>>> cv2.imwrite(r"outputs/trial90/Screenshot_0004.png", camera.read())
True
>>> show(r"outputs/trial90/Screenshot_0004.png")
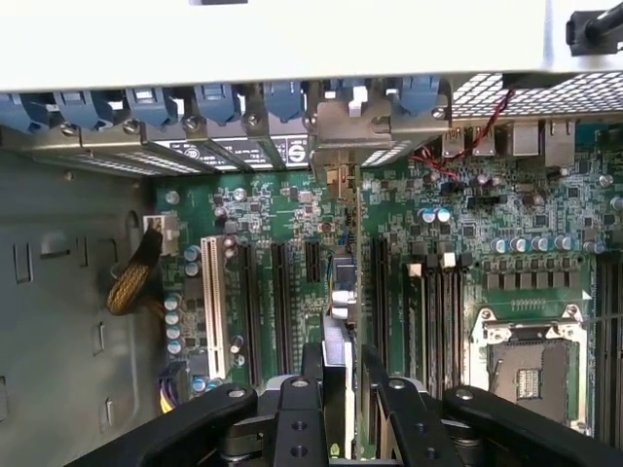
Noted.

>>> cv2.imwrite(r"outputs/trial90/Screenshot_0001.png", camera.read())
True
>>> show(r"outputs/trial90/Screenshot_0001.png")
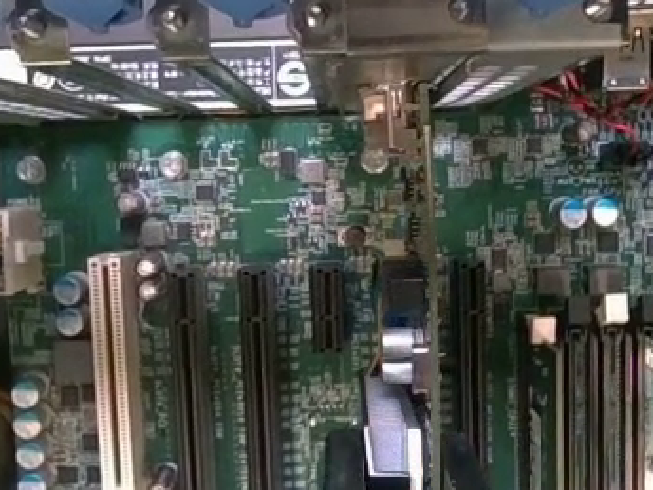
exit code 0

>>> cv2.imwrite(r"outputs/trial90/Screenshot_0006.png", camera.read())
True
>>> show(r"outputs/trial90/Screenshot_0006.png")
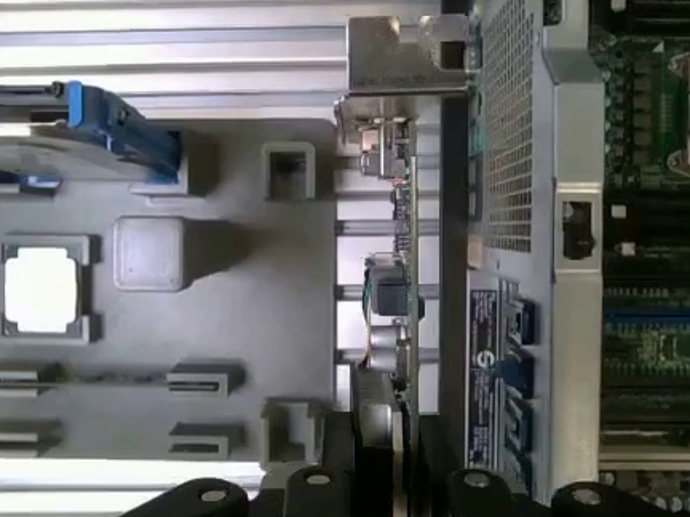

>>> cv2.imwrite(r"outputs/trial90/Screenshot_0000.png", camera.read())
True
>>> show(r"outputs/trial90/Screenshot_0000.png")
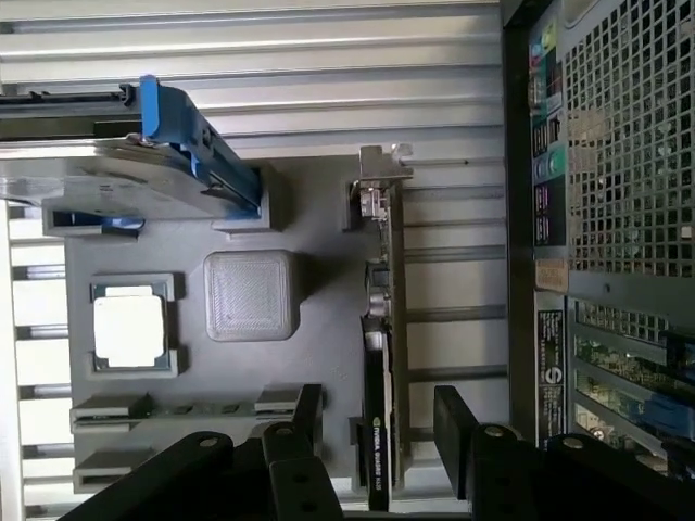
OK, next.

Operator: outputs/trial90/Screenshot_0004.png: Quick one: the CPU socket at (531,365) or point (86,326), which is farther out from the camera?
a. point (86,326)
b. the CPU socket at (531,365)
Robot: b.
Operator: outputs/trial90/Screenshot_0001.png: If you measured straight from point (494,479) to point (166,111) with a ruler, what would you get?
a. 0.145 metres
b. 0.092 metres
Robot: a.
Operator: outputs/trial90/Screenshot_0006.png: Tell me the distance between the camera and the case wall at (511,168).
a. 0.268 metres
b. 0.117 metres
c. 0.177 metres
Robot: a.
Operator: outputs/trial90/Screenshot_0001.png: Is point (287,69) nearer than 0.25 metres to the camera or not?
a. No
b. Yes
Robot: b.
